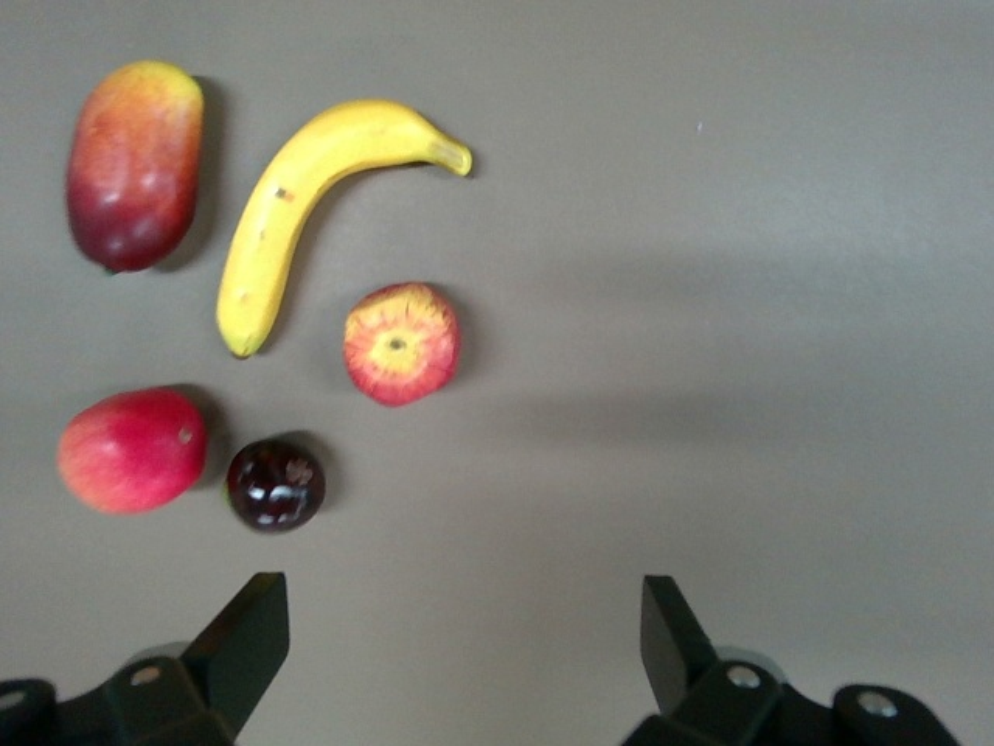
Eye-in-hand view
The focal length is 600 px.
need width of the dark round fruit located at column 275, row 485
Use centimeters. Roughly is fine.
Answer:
6 centimetres
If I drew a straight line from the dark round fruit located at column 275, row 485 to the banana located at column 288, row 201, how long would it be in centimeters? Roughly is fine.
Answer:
17 centimetres
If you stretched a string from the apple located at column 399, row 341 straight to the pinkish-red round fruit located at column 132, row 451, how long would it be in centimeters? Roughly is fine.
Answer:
17 centimetres
